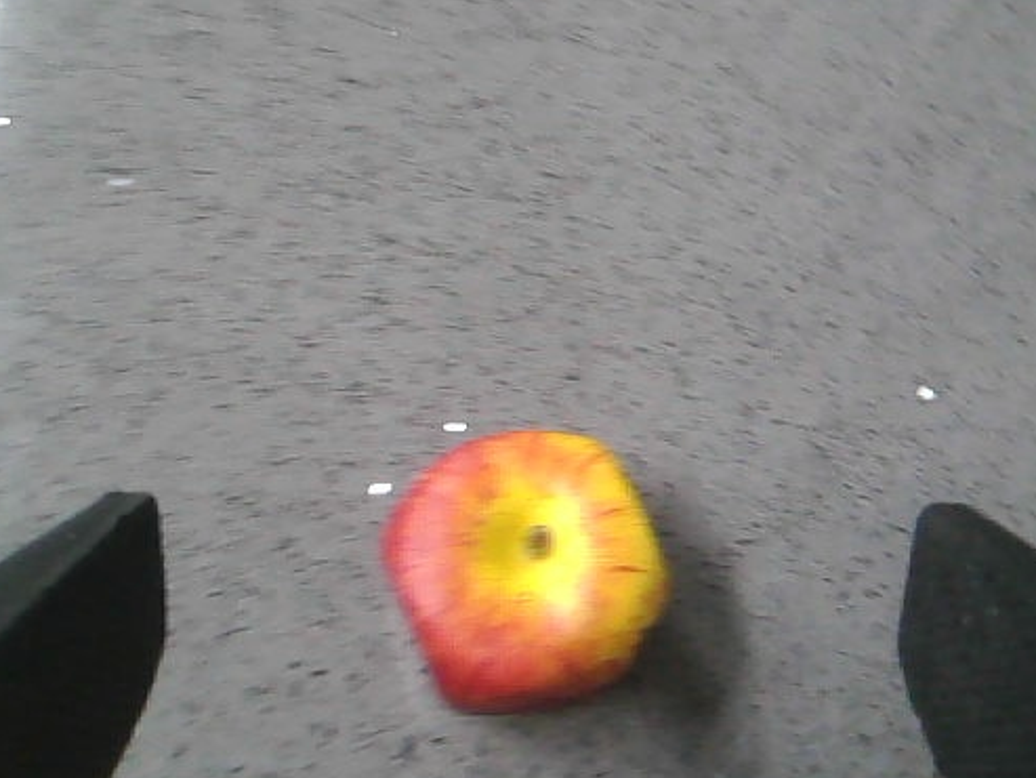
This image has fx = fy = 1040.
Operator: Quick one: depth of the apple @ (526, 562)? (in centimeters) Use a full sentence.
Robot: The estimated depth of the apple @ (526, 562) from the camera is 23.7cm.
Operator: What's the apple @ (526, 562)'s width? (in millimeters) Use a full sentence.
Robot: A grasp on the apple @ (526, 562) requires a jaw opening of about 61mm.
